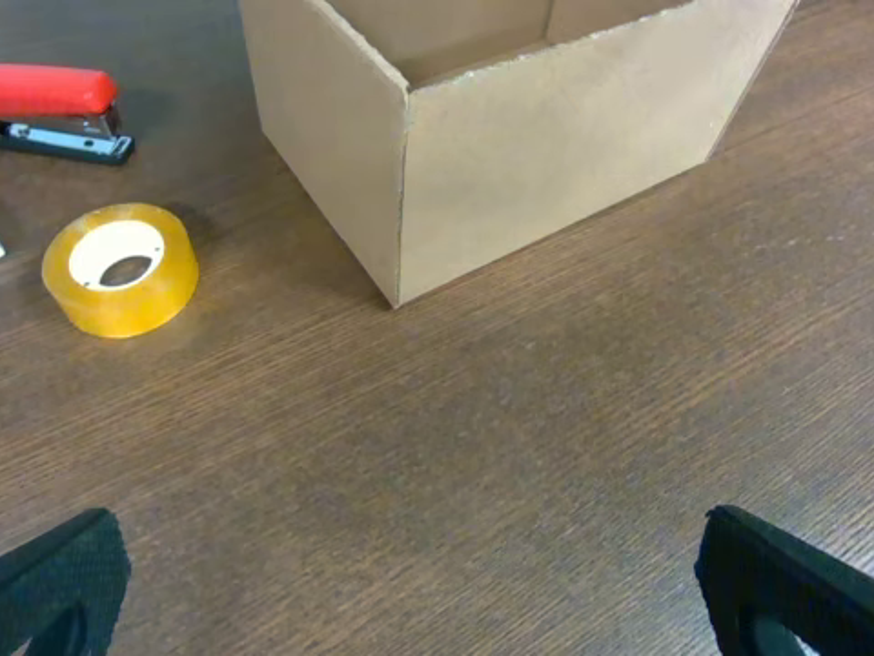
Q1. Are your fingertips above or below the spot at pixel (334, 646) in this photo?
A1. above

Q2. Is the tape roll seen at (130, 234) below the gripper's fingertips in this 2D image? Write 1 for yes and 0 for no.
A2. 0

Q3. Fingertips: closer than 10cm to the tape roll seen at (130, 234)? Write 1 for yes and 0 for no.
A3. 0

